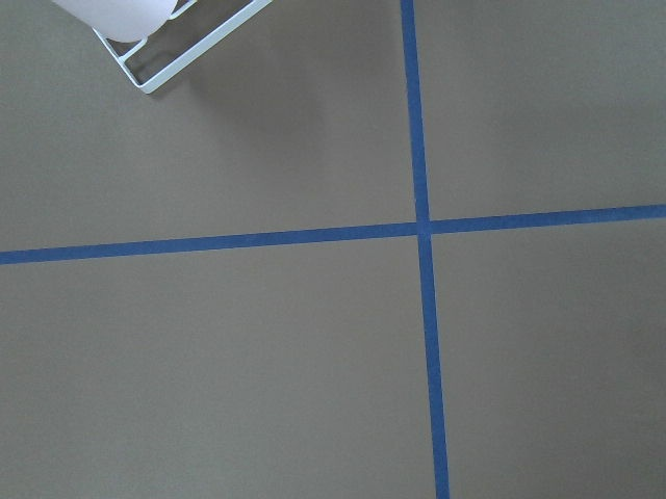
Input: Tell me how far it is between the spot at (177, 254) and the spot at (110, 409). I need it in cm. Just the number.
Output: 13.1
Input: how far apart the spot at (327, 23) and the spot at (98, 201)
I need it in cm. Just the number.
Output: 22.3
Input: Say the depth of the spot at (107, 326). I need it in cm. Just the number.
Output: 37.5
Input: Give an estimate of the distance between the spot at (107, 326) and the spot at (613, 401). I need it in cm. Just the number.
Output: 38.3
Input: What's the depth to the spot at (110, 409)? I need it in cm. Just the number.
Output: 37.4
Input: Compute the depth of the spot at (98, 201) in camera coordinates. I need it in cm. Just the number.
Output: 37.6
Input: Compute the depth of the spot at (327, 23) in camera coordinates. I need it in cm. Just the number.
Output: 36.6
